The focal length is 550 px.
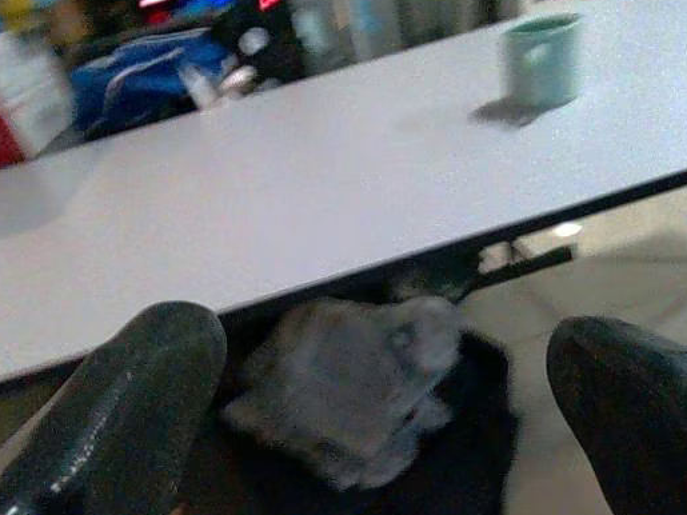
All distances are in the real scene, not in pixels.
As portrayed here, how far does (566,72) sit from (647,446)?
0.536 meters

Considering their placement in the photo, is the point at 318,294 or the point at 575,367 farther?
the point at 318,294

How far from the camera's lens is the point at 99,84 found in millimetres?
942

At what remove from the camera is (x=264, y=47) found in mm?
1162

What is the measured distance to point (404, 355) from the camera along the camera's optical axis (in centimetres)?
89.6

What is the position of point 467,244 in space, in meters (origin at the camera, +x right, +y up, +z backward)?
(0.089, 0.009, -0.392)

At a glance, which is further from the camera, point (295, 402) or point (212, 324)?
point (295, 402)

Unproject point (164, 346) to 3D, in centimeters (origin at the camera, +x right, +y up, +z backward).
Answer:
(-2.6, -1.3, -7.8)

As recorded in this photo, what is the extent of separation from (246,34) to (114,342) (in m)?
1.179

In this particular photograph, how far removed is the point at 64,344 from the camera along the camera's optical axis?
0.393 m

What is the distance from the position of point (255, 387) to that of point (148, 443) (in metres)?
0.900

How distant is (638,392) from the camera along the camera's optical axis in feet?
0.243

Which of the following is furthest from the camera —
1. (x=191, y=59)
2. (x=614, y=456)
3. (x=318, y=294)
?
(x=191, y=59)

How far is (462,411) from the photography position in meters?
0.929

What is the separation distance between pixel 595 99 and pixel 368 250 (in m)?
0.320

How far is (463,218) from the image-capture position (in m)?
0.419

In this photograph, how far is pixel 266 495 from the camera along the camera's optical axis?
0.832m

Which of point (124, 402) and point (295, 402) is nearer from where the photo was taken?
point (124, 402)

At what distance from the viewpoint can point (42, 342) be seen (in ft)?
1.318

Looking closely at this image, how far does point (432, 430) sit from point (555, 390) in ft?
2.780

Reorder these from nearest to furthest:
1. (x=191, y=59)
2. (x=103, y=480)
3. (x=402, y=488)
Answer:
(x=103, y=480) < (x=402, y=488) < (x=191, y=59)

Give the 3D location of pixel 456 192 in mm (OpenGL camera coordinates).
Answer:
(94, 54, -456)

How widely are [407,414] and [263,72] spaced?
2.540 feet
